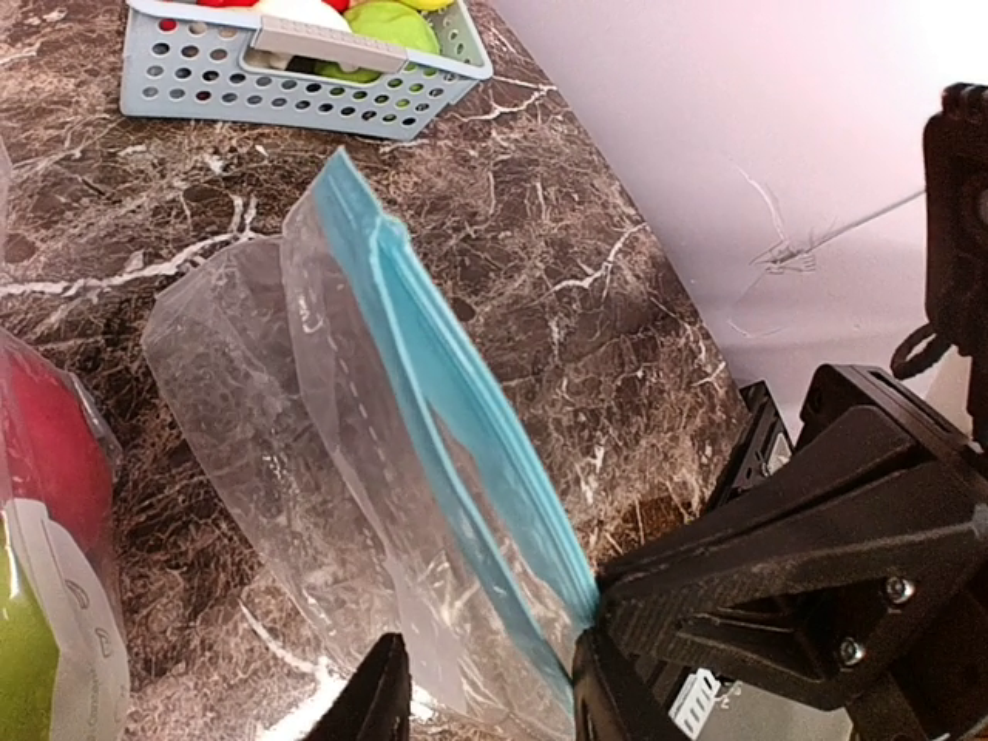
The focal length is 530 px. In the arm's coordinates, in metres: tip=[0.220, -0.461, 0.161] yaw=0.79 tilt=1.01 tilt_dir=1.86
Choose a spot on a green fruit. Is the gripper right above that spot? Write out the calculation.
Green fruit: pixel (386, 22)
Going straight down, the gripper lands at: (282, 614)
Error right in the picture ≈ -0.018 m (as if seen from straight overhead; perspective puts the point's pixel right of the landing spot)
Error up in the picture ≈ 0.298 m
Picture right, in the arm's axes = (cos(yaw), sin(yaw)) = (cos(0.79), sin(0.79)) = (0.704, 0.710)
Picture up, in the arm's axes = (-sin(yaw), cos(yaw)) = (-0.710, 0.704)
Move = error right · picture right + error up · picture up = -0.018 · (0.704, 0.710) + 0.298 · (-0.710, 0.704) = (-0.224, 0.197) m
Goal = tip + move = (0.220, -0.461) + (-0.224, 0.197) = (-0.004, -0.264) m
Length of the move = √((-0.224)² + 0.197²) = 0.298 m
Lined up (within 0.02 m)? 0.298 ≥ 0.02, so no
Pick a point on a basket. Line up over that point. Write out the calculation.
Basket: pixel (187, 70)
Going straight down, the gripper lands at: (282, 614)
Error right in the picture ≈ -0.106 m
Error up in the picture ≈ 0.237 m
Picture right, in the arm's axes = (cos(yaw), sin(yaw)) = (cos(0.79), sin(0.79)) = (0.704, 0.710)
Picture up, in the arm's axes = (-sin(yaw), cos(yaw)) = (-0.710, 0.704)
Move = error right · picture right + error up · picture up = -0.106 · (0.704, 0.710) + 0.237 · (-0.710, 0.704) = (-0.243, 0.092) m
Goal = tip + move = (0.220, -0.461) + (-0.243, 0.092) = (-0.023, -0.369) m
Length of the move = √((-0.243)² + 0.092²) = 0.260 m
Already lined up (within 0.02 m)? 0.260 ≥ 0.02, so no
